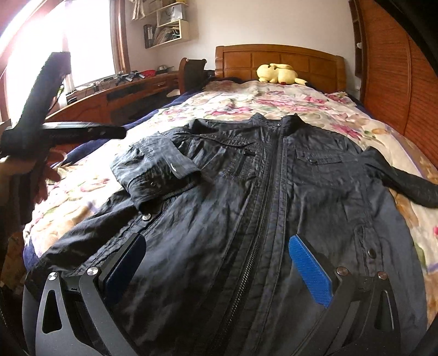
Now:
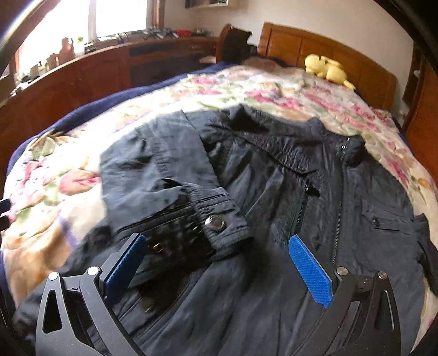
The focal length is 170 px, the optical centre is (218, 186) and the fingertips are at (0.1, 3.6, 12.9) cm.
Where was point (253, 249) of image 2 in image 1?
[205, 181]
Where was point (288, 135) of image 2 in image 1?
[233, 128]
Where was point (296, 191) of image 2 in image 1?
[236, 155]
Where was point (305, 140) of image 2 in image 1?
[244, 128]
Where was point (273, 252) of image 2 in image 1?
[220, 181]
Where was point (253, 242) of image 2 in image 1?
[203, 177]
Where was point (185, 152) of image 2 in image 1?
[163, 148]
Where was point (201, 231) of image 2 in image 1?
[172, 173]
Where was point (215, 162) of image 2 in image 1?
[182, 151]
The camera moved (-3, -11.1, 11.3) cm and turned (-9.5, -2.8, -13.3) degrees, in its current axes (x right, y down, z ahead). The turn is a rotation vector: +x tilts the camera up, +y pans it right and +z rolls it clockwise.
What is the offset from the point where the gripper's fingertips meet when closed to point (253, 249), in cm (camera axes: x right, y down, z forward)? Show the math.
Same point in image 1: (205, 181)
Lens distortion: small
With the camera's turn undone = (205, 181) rotated by (9.5, 2.8, 13.3) degrees = (218, 151)
Shift in y = 151 - 249 = -98 px
Pixels from centre = 151 - 186 = -35 px
Depth = (focal length · move down - pixels from centre · move ahead) / shift = (170 · (-11.1) - (-35) · 11.3) / (-98) = (-1887 - (-395.5)) / (-98) = -1491.5 / (-98) = 15.2 cm
Right of the camera ≈ 3.3 cm
Down from the camera ≈ 6.0 cm
Offset = (right, down, depth) - fingertips = (3.3, 6.0, 15.2) - (0.1, 3.6, 12.9) = (3.2, 2.4, 2.3) cm
Would closing now pinch that exact spot? no
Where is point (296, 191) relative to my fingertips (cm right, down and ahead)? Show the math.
Same point in image 1: (236, 155)
Lens distortion: small
With the camera's turn undone = (236, 155) rotated by (9.5, 2.8, 13.3) degrees = (256, 131)
Shift in y = 131 - 191 = -60 px
Pixels from centre = 131 - 186 = -55 px
Depth = (focal length · move down - pixels from centre · move ahead) / shift = (170 · (-11.1) - (-55) · 11.3) / (-60) = (-1887 - (-621.5)) / (-60) = -1265.5 / (-60) = 21.1 cm
Right of the camera ≈ 10.5 cm
Down from the camera ≈ 0.7 cm
Offset = (right, down, depth) - fingertips = (10.5, 0.7, 21.1) - (0.1, 3.6, 12.9) = (10.4, -2.9, 8.2) cm
Would closing now pinch that exact spot? no
